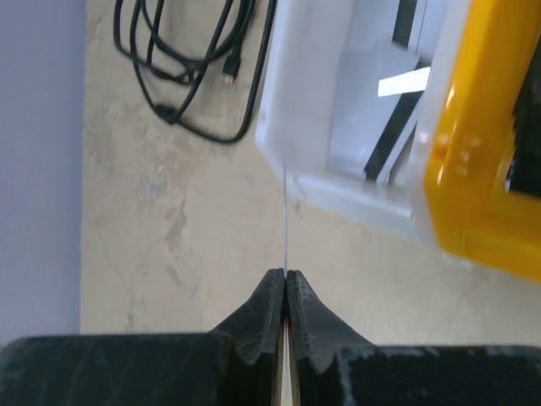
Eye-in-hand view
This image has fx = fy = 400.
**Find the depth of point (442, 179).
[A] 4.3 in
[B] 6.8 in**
B

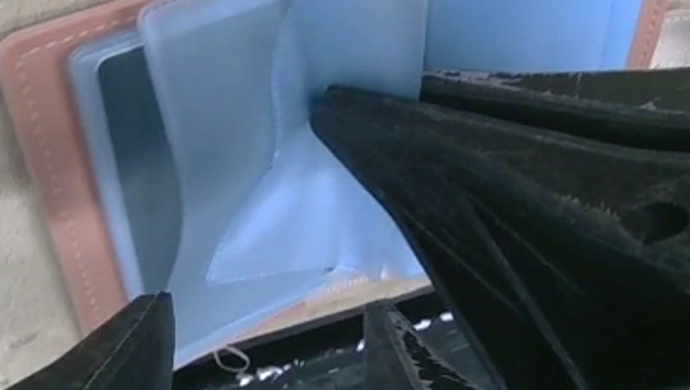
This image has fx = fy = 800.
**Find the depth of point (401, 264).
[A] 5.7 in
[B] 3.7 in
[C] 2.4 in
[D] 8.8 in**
D

